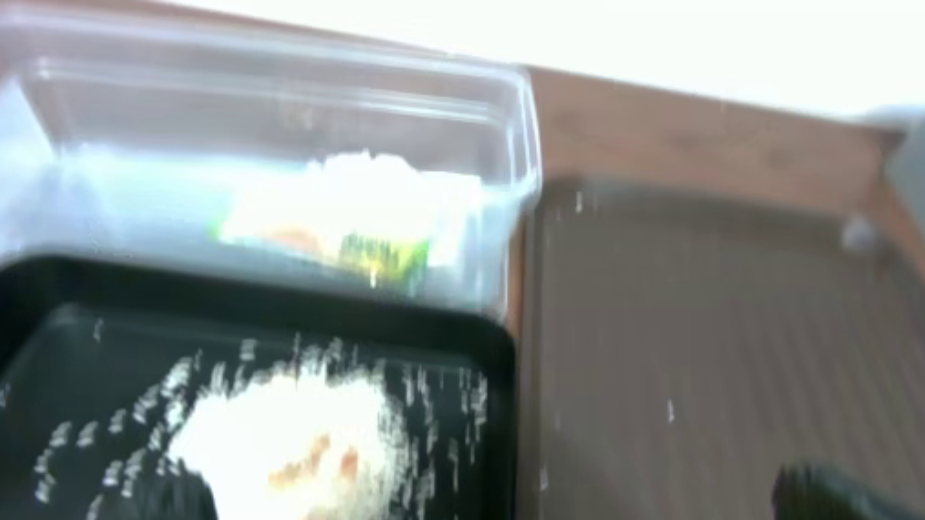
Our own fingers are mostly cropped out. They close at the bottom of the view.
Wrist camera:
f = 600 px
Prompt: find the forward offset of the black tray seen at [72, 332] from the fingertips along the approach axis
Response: 21 centimetres

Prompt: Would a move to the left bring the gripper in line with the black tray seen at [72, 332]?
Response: yes

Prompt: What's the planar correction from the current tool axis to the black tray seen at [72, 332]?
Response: left: 23 centimetres, down: 9 centimetres

